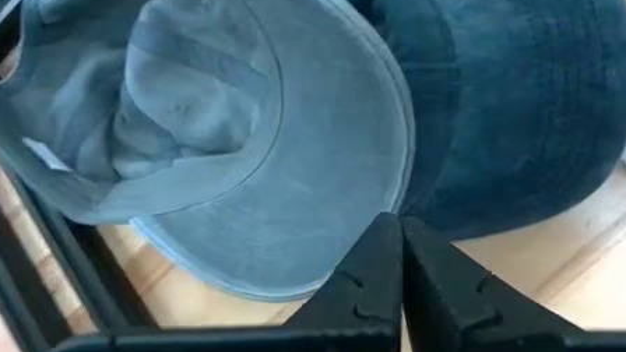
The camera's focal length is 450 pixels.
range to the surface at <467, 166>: 21 cm
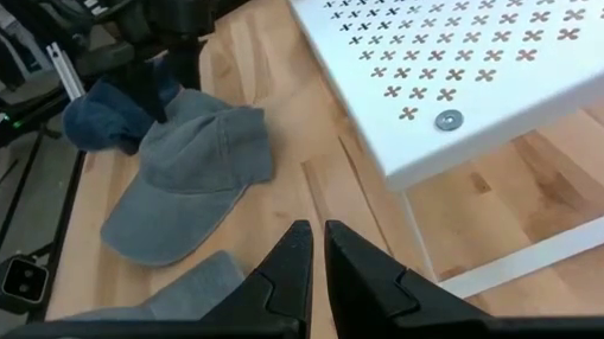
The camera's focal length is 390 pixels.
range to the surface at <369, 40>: 19 cm
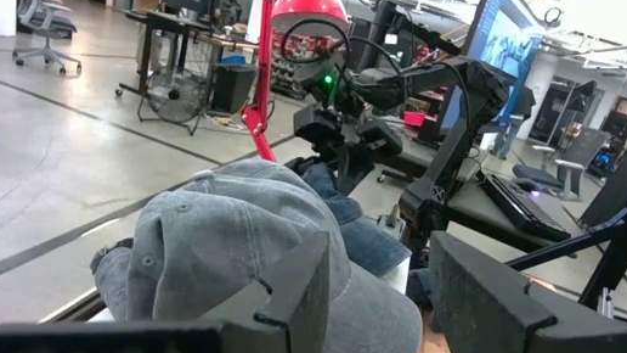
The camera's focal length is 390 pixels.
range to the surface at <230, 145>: 307 cm
